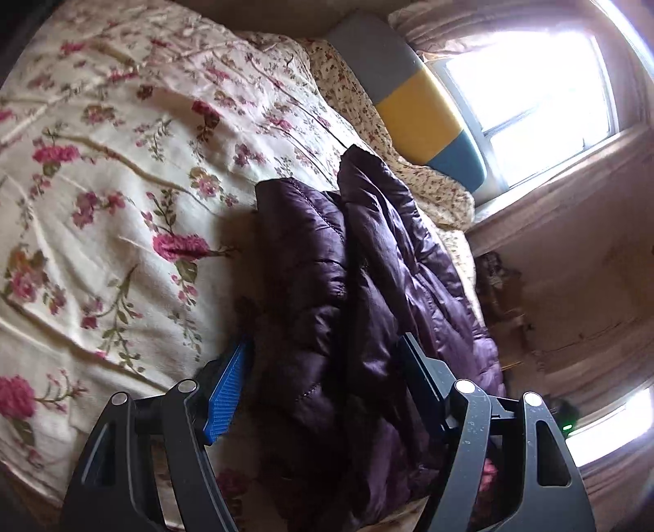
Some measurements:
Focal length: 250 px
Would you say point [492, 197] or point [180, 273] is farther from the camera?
point [492, 197]
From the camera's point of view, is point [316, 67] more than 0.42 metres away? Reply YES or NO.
YES
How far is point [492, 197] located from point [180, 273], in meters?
Around 1.951 metres, point to point.
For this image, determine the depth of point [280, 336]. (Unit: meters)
Roughly 0.126 metres from the viewpoint.
